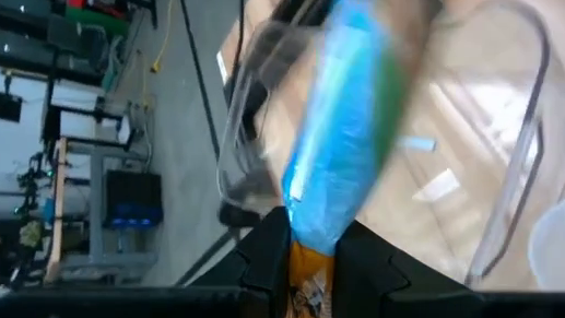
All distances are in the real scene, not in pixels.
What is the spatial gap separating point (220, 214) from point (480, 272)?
1.049 feet

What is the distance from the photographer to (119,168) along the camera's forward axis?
3.224 metres

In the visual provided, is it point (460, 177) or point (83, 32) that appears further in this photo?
point (83, 32)

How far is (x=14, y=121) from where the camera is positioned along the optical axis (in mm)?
3118

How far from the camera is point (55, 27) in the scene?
3633 mm

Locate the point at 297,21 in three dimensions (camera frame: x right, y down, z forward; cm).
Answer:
(1.8, -17.0, 43.7)

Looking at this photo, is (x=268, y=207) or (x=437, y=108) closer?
(x=437, y=108)

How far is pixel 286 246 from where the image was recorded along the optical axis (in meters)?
0.082

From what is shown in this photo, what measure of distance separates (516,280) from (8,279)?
3561 millimetres

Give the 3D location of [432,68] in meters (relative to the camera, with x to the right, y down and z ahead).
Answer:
(0.123, -0.075, 0.293)

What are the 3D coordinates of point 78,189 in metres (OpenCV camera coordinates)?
(-1.694, 0.254, 2.874)

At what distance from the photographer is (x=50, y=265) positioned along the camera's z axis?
2389 millimetres

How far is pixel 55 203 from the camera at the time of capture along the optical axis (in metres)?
2.562

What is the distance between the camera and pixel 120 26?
12.772 feet

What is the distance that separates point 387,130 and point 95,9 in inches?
175.31

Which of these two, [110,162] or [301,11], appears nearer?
[301,11]

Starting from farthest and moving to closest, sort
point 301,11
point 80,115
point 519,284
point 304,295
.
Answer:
1. point 80,115
2. point 301,11
3. point 519,284
4. point 304,295

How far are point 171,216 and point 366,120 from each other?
9.581 ft

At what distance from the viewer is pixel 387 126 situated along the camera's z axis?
3.22 inches

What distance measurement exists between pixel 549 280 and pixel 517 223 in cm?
3.6

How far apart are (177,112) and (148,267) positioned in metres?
1.377

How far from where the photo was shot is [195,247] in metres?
2.393

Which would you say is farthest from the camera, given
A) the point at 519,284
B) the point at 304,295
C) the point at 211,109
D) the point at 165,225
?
the point at 165,225
